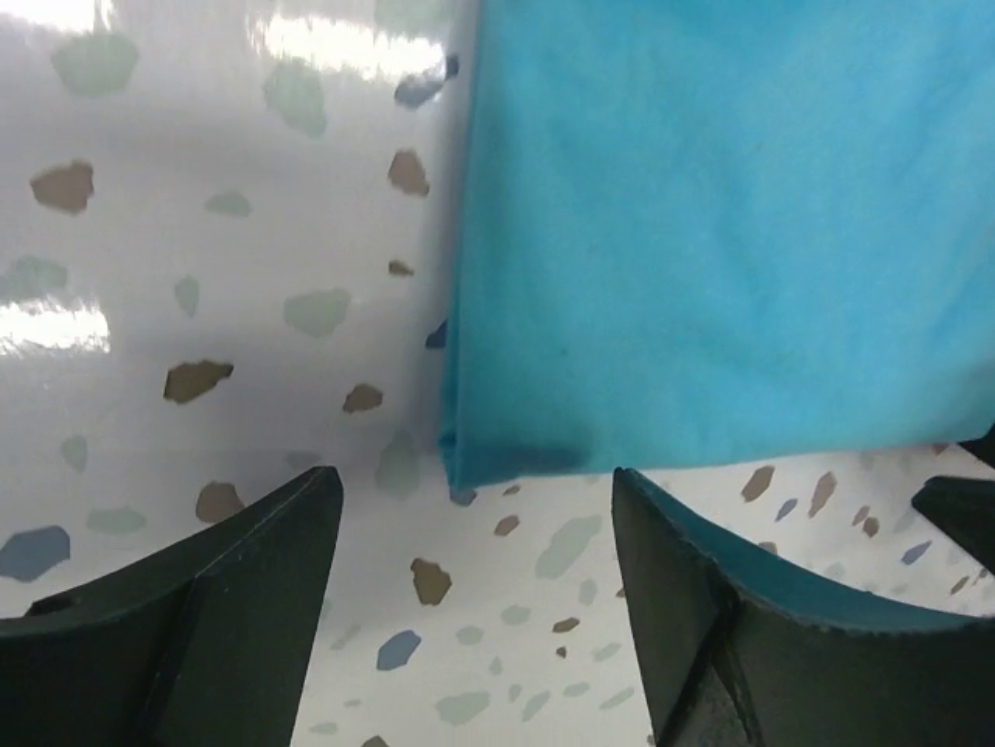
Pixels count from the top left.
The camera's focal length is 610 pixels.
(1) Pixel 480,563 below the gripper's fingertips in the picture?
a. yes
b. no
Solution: a
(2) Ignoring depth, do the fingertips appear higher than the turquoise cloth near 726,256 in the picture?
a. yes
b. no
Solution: b
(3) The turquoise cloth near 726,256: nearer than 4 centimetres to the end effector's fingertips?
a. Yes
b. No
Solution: b
